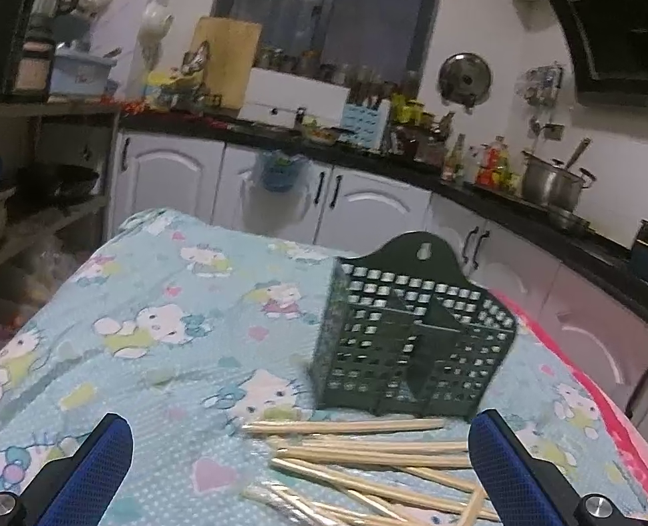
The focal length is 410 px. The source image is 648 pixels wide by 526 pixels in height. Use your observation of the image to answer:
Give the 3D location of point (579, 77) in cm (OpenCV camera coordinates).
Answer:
(106.6, -79.8, 134.8)

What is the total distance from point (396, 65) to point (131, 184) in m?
1.485

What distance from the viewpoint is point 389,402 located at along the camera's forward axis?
37.0cm

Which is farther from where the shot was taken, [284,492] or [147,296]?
[147,296]

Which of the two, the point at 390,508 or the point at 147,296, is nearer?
the point at 390,508

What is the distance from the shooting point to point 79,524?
0.063 meters

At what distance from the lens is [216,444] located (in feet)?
0.907

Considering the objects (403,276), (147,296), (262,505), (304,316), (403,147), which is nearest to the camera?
(262,505)

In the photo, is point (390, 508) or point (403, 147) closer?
point (390, 508)

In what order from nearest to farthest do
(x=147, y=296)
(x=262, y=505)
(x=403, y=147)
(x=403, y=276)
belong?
(x=262, y=505) < (x=403, y=276) < (x=147, y=296) < (x=403, y=147)

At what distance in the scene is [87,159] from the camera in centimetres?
136.7

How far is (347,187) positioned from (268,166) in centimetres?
32.5

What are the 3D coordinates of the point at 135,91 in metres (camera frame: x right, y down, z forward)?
(-0.860, -0.836, 1.680)

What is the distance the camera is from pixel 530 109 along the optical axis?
1858 mm

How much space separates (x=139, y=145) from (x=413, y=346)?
1.408 meters

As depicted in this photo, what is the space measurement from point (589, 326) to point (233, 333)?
27.41 inches

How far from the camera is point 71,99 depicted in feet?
3.505

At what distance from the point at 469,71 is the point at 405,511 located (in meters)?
2.176

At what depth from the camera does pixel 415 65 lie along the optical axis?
200.8cm

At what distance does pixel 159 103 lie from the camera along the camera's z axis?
5.826 feet

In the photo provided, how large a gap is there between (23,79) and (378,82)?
5.500 ft

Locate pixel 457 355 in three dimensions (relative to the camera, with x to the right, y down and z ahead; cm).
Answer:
(12.5, 8.3, 36.0)

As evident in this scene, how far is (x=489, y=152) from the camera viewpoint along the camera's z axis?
173.9cm
